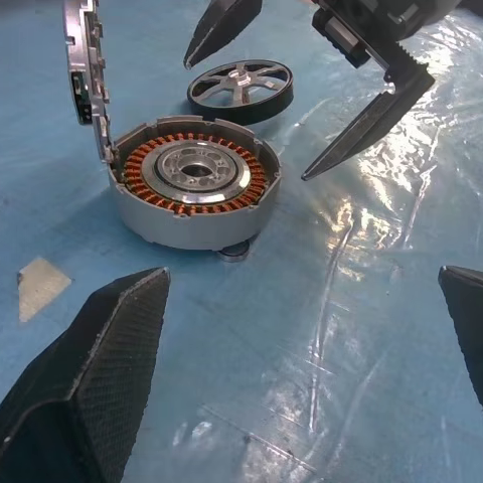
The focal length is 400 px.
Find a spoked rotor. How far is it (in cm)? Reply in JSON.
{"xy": [240, 89], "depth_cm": 29.3}
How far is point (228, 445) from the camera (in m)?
0.147
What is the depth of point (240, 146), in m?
0.240
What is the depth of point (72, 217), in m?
0.217
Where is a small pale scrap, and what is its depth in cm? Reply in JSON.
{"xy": [39, 282], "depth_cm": 18.5}
